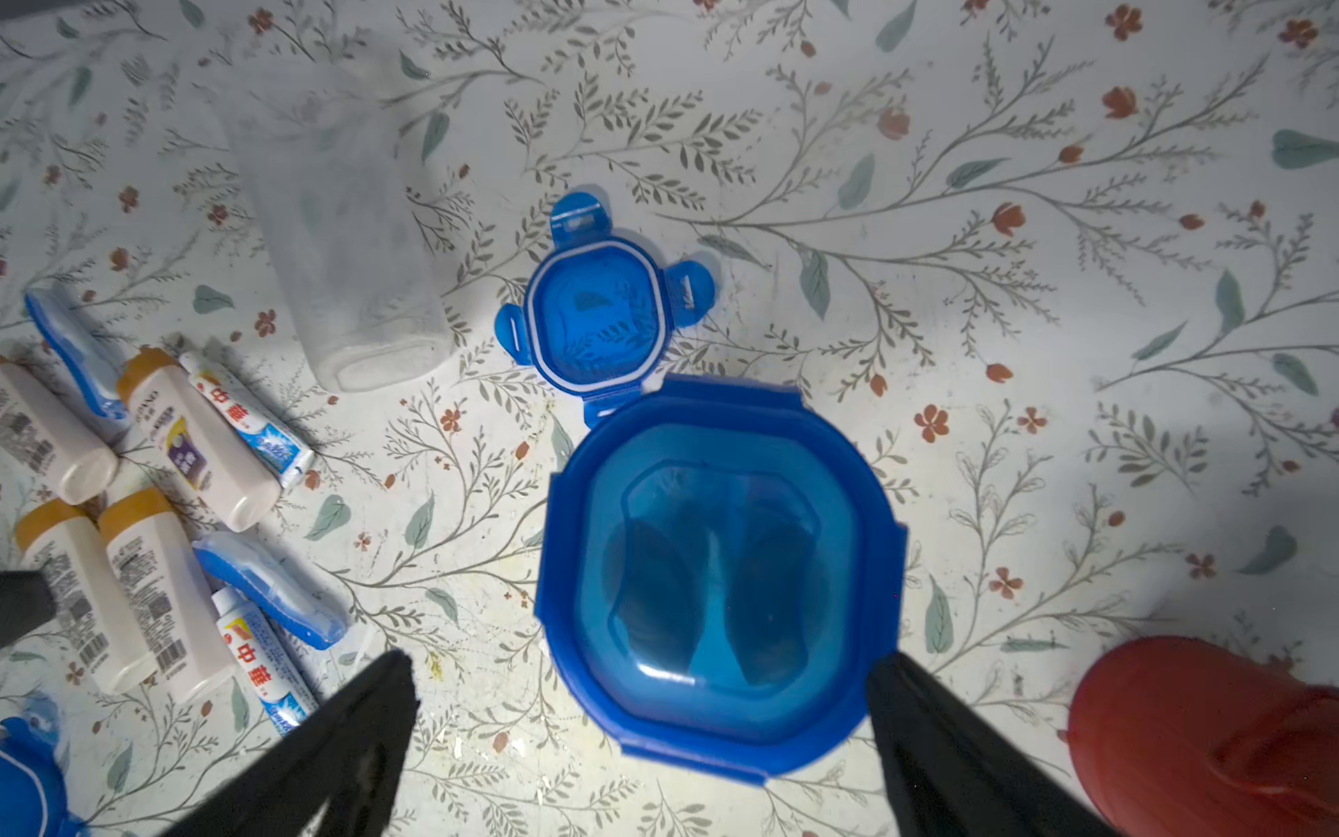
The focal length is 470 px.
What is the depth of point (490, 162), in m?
0.29
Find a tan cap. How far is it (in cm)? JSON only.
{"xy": [150, 358], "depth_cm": 28.9}
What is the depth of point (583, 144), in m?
0.28
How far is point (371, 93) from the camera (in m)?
0.30
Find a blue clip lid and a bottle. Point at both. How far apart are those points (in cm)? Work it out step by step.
Blue clip lid: pixel (607, 306), depth ≈ 27.2 cm
Bottle: pixel (174, 413), depth ≈ 27.9 cm
Gap across the image ≈ 26.5 cm
Depth gap = 27.9 - 27.2 = 0.7 cm
Total distance = √(gap across the image² + depth gap²) = √(26.5² + 0.7²) = 26.5 cm
